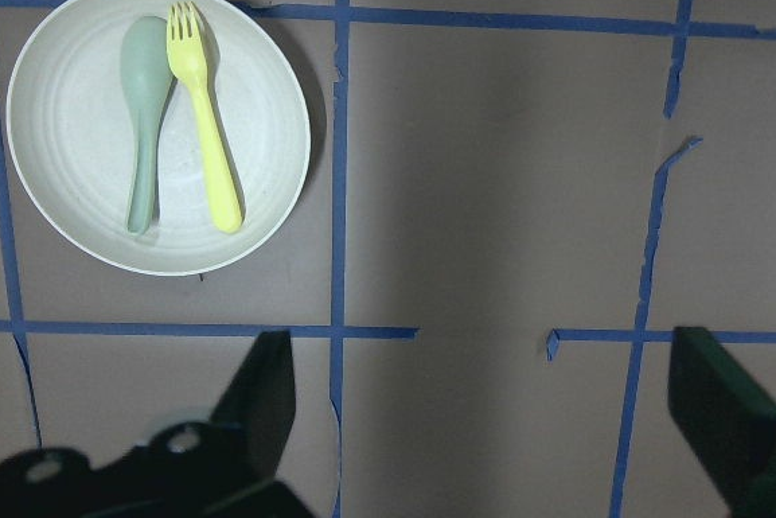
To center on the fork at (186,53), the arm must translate left.
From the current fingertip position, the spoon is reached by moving 8.2 in to the left, 2.4 in up and 10.7 in forward.
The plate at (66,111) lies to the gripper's left.
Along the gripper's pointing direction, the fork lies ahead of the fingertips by 10.6 in.
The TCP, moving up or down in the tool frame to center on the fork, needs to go 3.0 in up.
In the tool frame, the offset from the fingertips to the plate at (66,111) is 10.7 in to the left, 1.5 in up and 11.0 in forward.
